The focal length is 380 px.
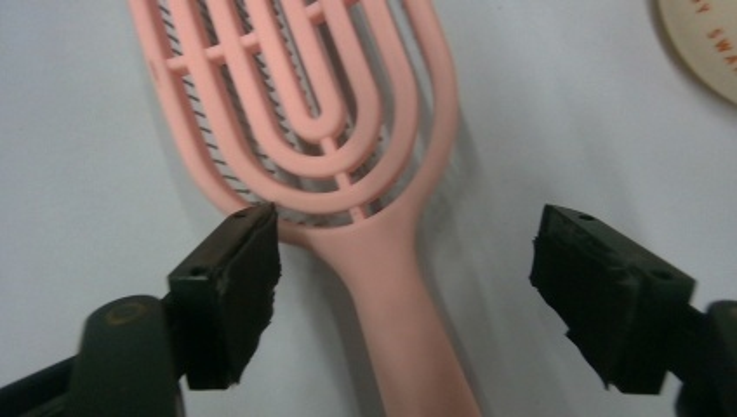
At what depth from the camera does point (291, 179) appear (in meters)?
0.123

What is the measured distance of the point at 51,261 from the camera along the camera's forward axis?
0.385 feet

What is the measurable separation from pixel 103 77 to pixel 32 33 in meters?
0.026

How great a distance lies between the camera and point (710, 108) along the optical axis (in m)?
0.138

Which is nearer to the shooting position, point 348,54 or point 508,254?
point 348,54

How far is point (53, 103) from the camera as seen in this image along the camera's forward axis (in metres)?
0.121

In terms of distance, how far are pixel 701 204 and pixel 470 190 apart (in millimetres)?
85

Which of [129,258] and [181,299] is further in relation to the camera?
[129,258]

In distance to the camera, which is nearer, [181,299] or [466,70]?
[181,299]

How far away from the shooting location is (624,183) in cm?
13.3

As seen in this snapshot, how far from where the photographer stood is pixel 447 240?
0.127 meters

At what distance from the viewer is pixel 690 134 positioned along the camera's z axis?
137 millimetres

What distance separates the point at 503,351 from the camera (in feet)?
0.409

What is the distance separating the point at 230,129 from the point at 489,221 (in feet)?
0.284

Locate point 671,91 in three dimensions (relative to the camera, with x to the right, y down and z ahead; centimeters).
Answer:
(11.1, -4.3, 13.8)

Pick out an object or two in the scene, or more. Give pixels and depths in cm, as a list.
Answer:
- handle [395, 294]: 9.9 cm

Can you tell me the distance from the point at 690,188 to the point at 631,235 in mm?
29

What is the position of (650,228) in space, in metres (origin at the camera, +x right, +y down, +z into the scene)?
(0.100, 0.007, 0.132)
